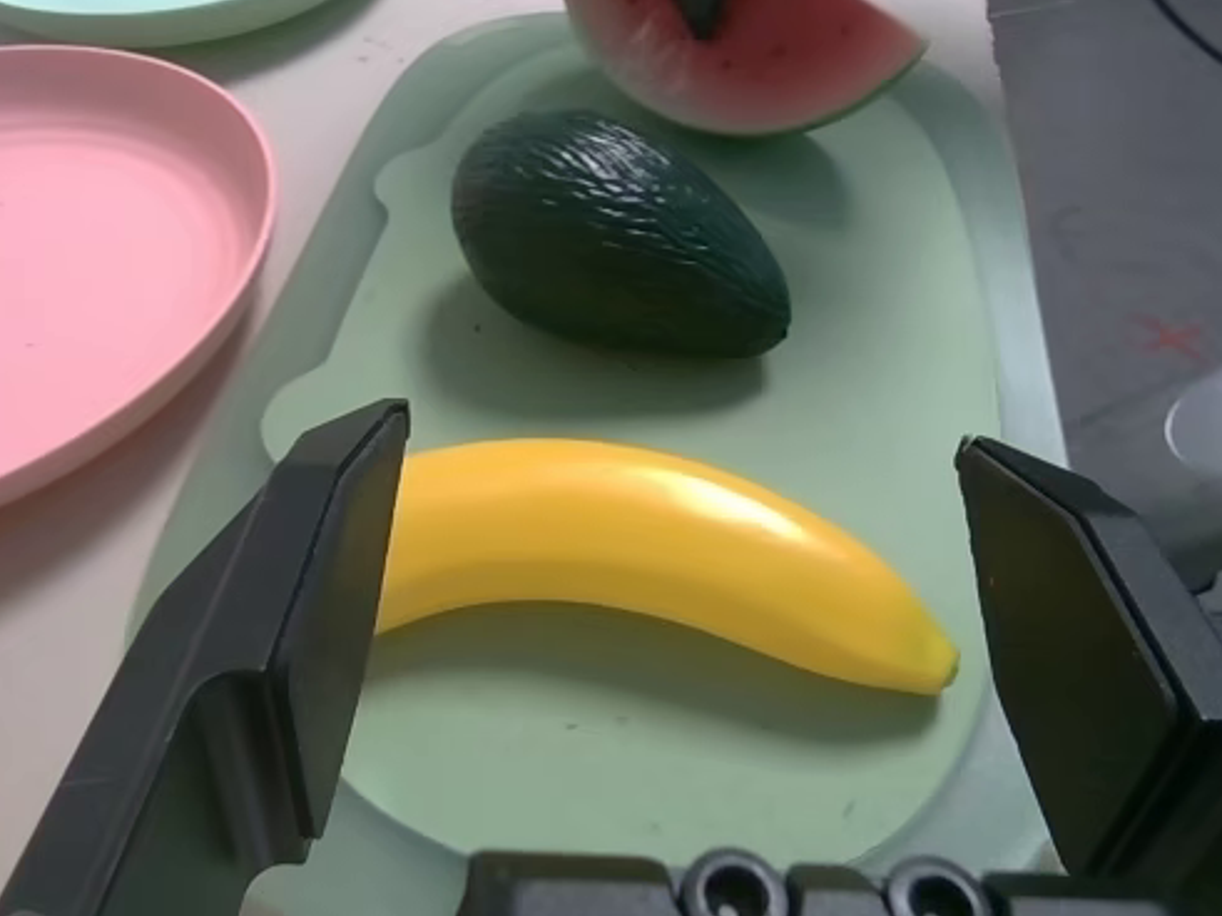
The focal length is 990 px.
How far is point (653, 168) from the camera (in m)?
0.218
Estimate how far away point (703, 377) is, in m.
0.245
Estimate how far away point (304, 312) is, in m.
0.261
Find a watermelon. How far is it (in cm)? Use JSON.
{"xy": [805, 51], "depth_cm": 25.0}
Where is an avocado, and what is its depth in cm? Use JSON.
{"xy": [598, 237], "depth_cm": 21.3}
